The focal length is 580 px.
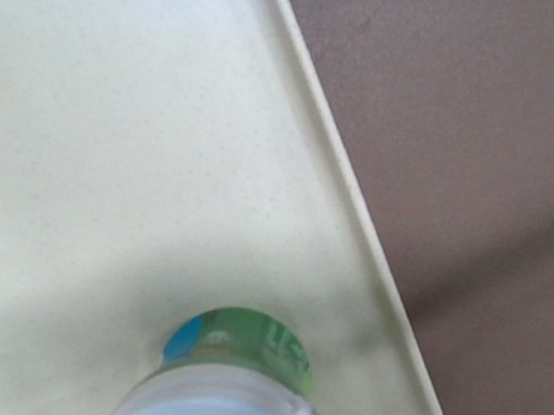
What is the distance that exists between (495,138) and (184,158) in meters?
0.100

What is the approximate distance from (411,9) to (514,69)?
0.038 meters

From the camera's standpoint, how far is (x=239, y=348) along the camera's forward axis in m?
0.142

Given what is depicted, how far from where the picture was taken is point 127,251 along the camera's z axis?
7.37 inches

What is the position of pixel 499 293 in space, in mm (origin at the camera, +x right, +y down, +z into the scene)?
(74, 29, 189)

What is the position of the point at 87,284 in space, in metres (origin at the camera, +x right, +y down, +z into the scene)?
(-0.062, 0.025, 0.188)

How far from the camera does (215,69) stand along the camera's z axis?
0.184m

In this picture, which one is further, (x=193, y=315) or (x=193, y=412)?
(x=193, y=315)

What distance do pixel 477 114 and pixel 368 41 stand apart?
0.137ft

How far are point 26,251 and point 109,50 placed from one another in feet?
0.230

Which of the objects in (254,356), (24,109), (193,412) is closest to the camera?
(193,412)

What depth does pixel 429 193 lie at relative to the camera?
0.188 meters

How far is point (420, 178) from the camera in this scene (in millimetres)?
187

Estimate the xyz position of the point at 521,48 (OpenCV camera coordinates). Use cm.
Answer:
(7.7, -5.0, 18.5)

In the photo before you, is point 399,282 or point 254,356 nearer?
point 254,356

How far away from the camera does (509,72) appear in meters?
0.186

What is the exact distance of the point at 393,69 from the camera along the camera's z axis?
0.186 meters

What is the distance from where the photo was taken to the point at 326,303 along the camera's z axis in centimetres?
18.7

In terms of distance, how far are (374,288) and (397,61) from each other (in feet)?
0.238

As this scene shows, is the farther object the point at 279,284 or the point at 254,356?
the point at 279,284

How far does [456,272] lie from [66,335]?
131 mm

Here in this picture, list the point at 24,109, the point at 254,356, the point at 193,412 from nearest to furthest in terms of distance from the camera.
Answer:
1. the point at 193,412
2. the point at 254,356
3. the point at 24,109

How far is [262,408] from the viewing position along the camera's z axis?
105 millimetres
